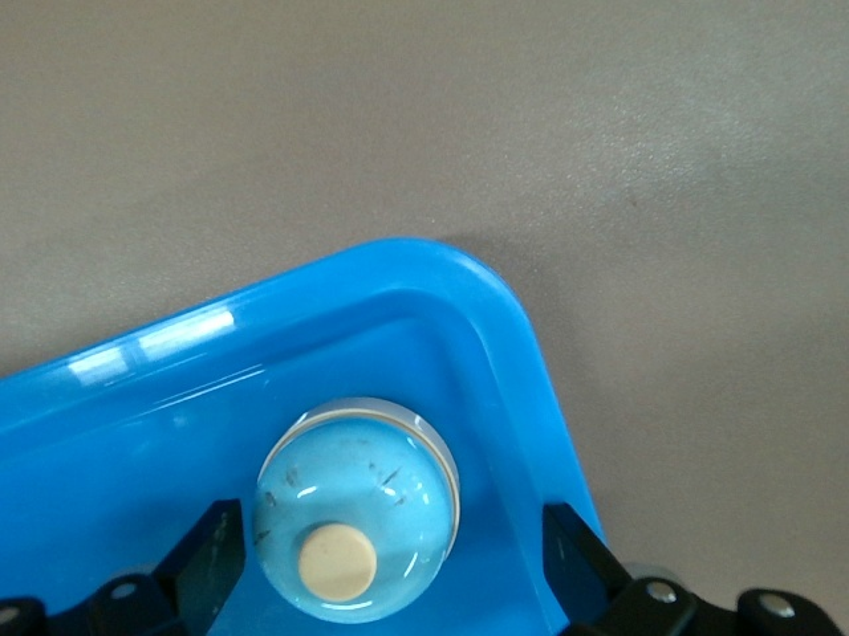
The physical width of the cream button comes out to 0.8 inches.
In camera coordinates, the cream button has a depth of 5.1 inches.
